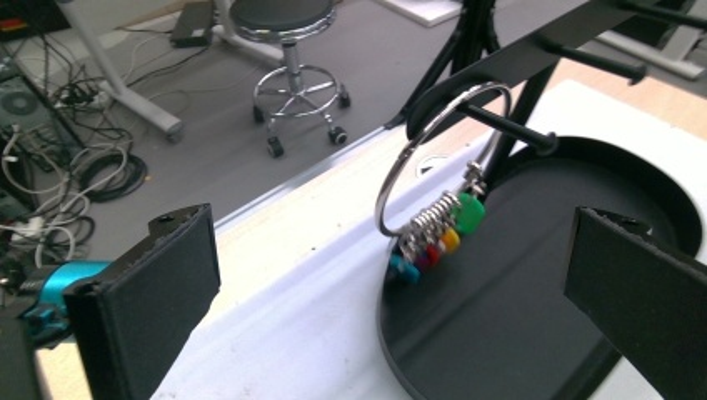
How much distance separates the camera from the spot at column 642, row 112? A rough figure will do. 0.4 metres
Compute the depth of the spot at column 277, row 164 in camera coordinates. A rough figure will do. 1.3 metres
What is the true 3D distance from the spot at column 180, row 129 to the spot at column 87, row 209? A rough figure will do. 0.4 metres
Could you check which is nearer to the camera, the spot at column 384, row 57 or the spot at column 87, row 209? The spot at column 87, row 209
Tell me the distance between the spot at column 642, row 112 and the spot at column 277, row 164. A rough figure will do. 1.1 metres
